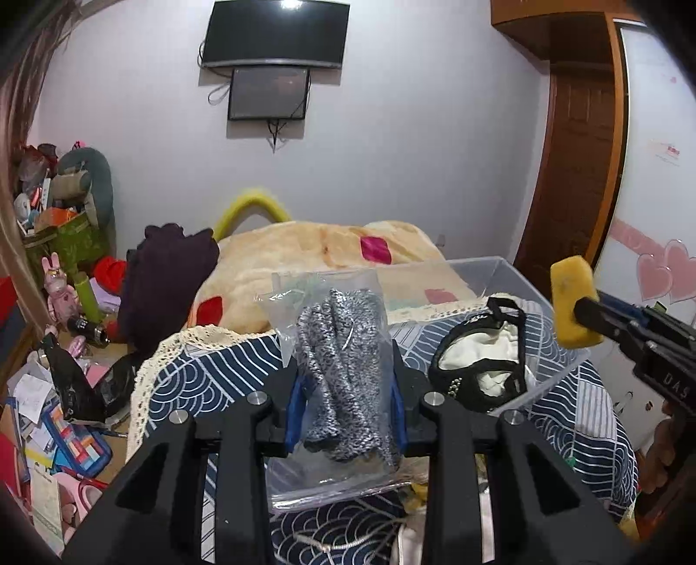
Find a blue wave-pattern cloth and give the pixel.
(187, 383)
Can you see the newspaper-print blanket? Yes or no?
No.
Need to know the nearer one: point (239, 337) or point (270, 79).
Point (239, 337) sits closer.
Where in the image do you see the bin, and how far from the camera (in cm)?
(547, 383), 14 cm
